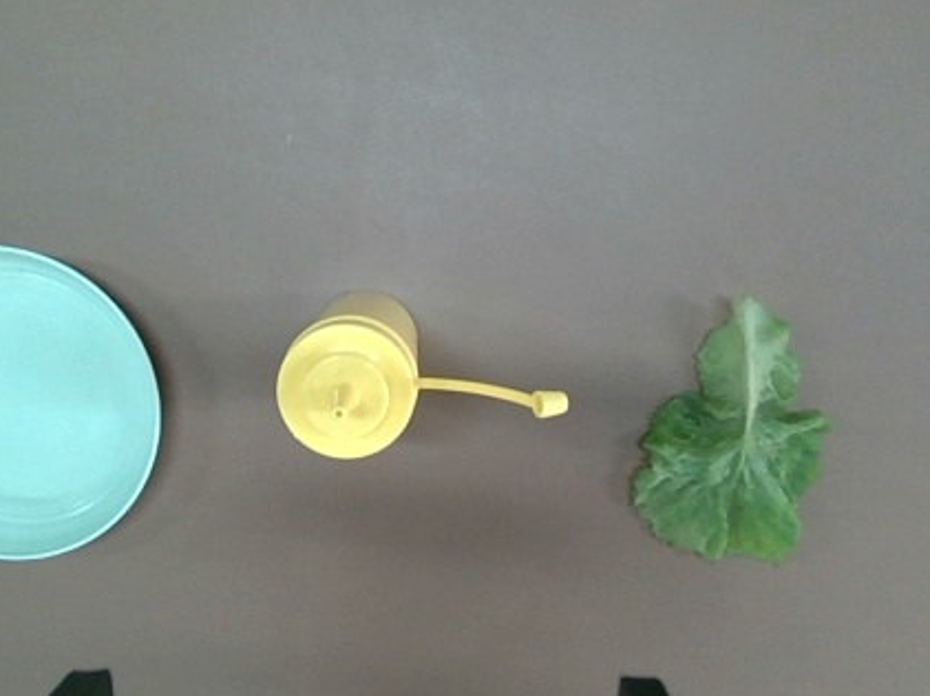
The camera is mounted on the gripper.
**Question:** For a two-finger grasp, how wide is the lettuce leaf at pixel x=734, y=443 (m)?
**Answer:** 0.106 m.

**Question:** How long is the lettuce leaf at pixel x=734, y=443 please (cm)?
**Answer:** 15.9 cm.

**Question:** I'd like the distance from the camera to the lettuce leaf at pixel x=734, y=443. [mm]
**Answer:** 529 mm.

